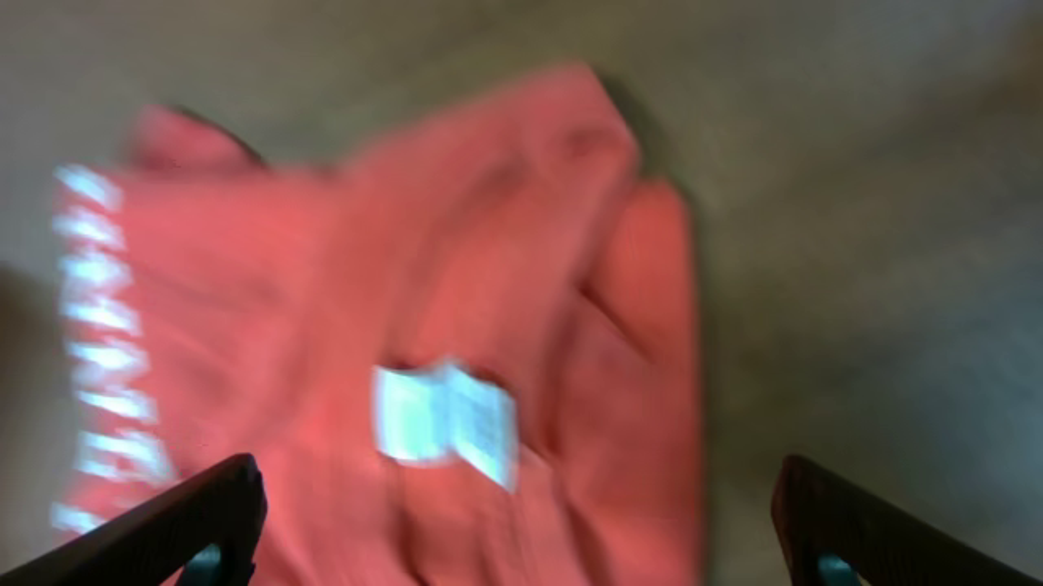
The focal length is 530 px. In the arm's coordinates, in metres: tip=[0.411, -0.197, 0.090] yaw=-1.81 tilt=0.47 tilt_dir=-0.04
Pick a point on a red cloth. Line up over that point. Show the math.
Red cloth: at (483, 246)
Spot straight below the gripper: (546, 388)
Gap right in the image ≈ -0.024 m
Gap up in the image ≈ 0.052 m
Image right, in the arm's axes = (cos(yaw), sin(yaw)) = (cos(-1.81), sin(-1.81)) = (-0.237, -0.972)
Image up, in the arm's axes = (-sin(yaw), cos(yaw)) = (0.972, -0.237)
Move = gap right * image right + gap up * image up = -0.024 * (-0.237, -0.972) + 0.052 * (0.972, -0.237) = (0.056, 0.011) m
Goal = tip + move = (0.411, -0.197) + (0.056, 0.011) = (0.467, -0.186) m
Length of the move = sqrt(0.056^2 + 0.011^2) = 0.057 m
Lined up to begin with (within 0.02 m)? 0.057 >= 0.02, so no
